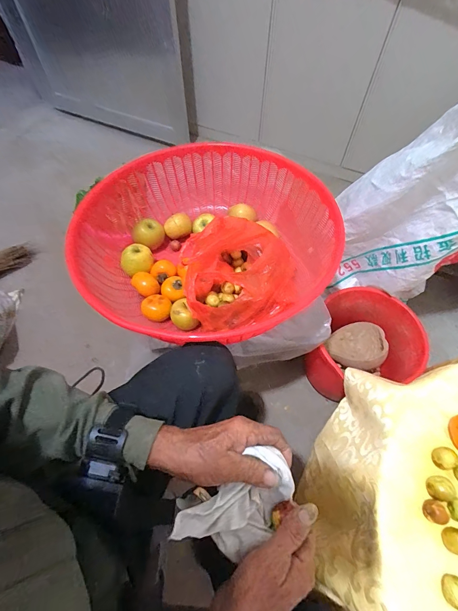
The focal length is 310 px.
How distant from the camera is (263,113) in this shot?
1285mm

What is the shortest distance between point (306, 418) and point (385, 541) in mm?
476

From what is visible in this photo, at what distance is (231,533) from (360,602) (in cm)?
23.2

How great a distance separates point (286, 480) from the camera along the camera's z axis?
0.33 m

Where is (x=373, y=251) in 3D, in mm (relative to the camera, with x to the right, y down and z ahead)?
(371, -139, 789)

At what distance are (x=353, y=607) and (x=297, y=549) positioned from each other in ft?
0.67

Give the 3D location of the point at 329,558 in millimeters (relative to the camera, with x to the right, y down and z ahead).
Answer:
(146, 367, 453)

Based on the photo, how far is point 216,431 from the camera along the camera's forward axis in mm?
333

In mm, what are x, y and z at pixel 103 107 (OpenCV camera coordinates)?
(-670, -1058, 1663)

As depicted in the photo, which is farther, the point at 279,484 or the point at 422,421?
the point at 422,421

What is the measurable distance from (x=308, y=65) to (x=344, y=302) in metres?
0.97

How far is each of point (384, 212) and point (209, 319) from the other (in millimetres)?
454

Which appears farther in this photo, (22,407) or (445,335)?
(445,335)

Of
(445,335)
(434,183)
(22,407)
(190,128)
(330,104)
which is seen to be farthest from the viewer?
(190,128)

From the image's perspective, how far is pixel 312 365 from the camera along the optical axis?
89.1 centimetres

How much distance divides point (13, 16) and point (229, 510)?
169.3 cm

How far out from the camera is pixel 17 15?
1.12 meters

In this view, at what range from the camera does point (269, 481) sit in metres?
0.33

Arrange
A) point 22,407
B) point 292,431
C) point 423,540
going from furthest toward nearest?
1. point 292,431
2. point 423,540
3. point 22,407

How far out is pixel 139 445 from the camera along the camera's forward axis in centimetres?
32.7

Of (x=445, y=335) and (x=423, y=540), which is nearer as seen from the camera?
(x=423, y=540)

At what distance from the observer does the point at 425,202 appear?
62.2cm

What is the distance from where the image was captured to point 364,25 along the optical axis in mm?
1024
